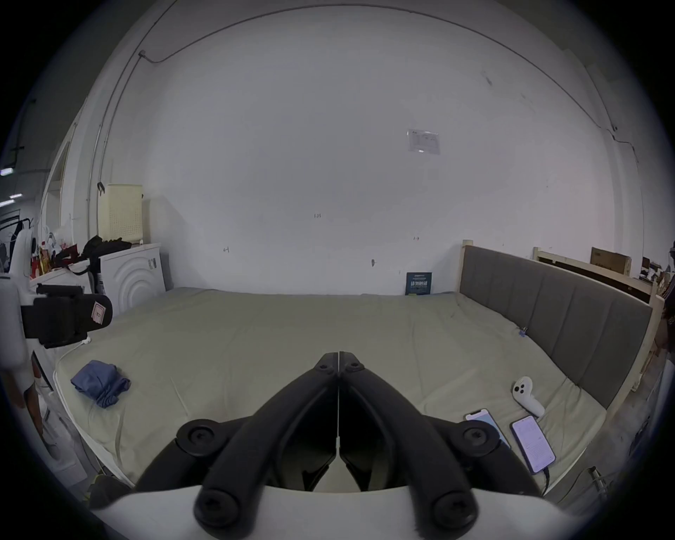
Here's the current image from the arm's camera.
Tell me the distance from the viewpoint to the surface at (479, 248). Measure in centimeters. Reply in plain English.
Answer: In this image, the depth of the surface at (479, 248) is roughly 95 cm.
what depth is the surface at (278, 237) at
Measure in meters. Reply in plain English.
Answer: The surface at (278, 237) has a depth from the camera of 1.22 m.
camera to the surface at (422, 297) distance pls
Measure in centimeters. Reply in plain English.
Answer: The camera sees the surface at (422, 297) at a depth of 111 cm.
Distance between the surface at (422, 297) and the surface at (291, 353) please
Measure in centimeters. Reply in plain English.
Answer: The straight-line distance between the surface at (422, 297) and the surface at (291, 353) is 83 cm.
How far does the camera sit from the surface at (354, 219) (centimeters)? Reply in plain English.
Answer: The z-distance from the camera to the surface at (354, 219) is 118 cm.
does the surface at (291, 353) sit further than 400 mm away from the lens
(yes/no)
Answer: yes
